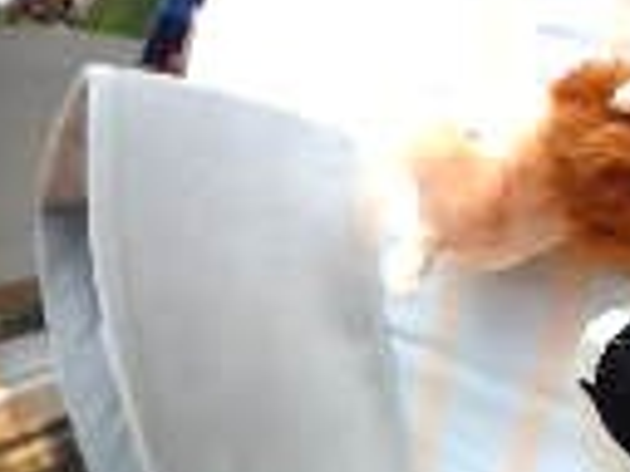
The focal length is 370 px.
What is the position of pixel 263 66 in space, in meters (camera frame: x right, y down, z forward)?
(-0.053, -0.152, 0.341)

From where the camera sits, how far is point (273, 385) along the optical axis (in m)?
0.175

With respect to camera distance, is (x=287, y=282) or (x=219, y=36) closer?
(x=287, y=282)

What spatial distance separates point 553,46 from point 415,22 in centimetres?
9.4

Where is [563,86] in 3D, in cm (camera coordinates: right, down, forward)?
(8.4, -5.9, 11.2)

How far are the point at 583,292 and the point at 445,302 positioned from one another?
81 mm

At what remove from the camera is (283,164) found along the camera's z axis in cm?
21.0

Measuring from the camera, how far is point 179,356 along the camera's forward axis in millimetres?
146

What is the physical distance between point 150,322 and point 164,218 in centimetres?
4.0

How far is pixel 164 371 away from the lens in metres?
0.140

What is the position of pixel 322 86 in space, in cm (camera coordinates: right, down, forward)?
(0.1, -11.3, 28.5)

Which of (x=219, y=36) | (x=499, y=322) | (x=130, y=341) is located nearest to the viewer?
(x=130, y=341)

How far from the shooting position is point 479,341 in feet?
0.631

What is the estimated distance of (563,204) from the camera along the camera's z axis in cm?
11.8

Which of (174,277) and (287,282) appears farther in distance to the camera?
(287,282)

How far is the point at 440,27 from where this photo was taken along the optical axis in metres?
0.214

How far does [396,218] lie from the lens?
0.235m

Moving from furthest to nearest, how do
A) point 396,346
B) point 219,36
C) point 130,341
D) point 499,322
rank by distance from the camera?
1. point 219,36
2. point 396,346
3. point 499,322
4. point 130,341

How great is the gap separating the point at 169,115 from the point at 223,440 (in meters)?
0.137

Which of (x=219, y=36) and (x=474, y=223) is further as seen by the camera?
(x=219, y=36)

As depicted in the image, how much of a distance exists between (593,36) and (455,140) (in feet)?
0.367

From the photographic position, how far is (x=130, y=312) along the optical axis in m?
0.137

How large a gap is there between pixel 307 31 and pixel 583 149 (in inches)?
10.25
